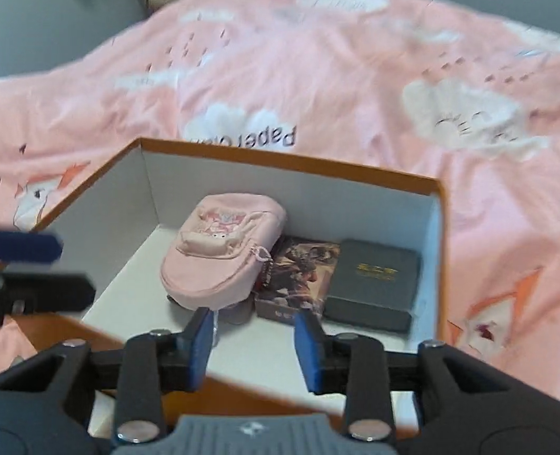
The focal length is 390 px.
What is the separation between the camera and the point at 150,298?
364mm

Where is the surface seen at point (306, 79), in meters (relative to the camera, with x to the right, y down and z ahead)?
(0.035, -0.192, 0.487)

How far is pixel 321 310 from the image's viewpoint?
0.326 m

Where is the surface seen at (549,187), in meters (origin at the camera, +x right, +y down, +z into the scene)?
(0.325, -0.046, 0.393)

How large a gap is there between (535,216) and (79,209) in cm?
42.9

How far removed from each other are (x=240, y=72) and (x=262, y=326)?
0.361 m

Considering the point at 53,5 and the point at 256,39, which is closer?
the point at 256,39

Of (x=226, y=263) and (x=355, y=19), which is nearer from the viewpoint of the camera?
(x=226, y=263)

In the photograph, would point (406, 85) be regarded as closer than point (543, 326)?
No

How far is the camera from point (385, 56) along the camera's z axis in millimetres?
524

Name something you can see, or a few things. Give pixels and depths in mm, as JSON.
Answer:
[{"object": "pink cloud-print duvet", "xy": [367, 90], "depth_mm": 463}, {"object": "pink pouch", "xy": [221, 250], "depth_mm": 328}, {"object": "picture card box", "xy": [295, 274], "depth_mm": 356}]

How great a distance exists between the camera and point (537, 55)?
2.151ft

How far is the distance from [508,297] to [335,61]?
0.366 m

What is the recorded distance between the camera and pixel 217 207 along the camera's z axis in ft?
1.223

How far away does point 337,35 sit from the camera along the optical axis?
0.541 metres

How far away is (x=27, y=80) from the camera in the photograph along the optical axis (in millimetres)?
566

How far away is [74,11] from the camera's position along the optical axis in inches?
57.69

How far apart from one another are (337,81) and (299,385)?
0.362 metres
